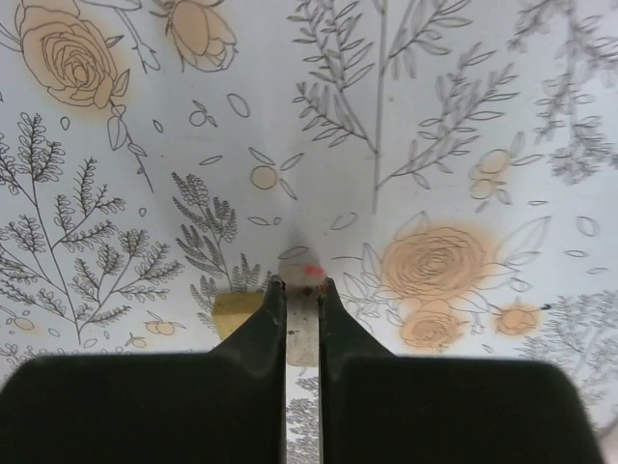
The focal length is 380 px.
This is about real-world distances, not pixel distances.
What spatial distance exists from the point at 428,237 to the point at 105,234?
12.5 cm

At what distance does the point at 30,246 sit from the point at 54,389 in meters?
0.15

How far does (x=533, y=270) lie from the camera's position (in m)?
0.15

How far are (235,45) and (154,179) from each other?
54mm

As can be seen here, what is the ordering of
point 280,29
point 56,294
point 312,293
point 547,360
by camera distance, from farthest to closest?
point 547,360 > point 56,294 > point 312,293 > point 280,29

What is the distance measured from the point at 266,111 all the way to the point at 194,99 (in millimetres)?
22

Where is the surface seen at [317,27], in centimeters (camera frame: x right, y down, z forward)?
(0.2, -5.6, 10.2)

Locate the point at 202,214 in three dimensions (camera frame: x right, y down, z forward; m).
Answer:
(-0.040, -0.008, 0.141)

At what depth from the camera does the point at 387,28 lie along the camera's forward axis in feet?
0.33

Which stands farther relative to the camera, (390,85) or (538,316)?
(538,316)

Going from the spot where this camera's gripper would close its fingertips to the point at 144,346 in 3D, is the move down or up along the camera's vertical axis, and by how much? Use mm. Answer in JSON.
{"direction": "down", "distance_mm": 37}

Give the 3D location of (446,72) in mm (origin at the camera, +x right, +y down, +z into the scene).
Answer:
(39, -47, 108)

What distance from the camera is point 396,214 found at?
139 mm

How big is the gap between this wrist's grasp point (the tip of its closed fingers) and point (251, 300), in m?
0.03

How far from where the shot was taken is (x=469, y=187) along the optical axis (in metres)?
0.13

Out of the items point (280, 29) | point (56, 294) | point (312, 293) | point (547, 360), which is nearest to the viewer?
point (280, 29)

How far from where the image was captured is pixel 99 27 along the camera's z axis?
0.10m

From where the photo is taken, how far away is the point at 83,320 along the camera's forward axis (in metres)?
0.18

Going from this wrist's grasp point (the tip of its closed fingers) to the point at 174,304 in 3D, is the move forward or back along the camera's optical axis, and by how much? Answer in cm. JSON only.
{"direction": "forward", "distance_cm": 2.3}

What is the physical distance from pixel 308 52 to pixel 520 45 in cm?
5.8

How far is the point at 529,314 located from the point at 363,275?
8.1 centimetres

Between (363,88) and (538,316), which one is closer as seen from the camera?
(363,88)

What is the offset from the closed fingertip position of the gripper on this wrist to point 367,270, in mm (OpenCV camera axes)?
(25, -5, 7)

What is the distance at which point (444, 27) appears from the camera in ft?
0.33

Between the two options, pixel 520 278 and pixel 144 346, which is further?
pixel 144 346

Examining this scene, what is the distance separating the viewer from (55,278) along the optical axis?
0.536 feet

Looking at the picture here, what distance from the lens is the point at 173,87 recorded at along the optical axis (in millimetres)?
112
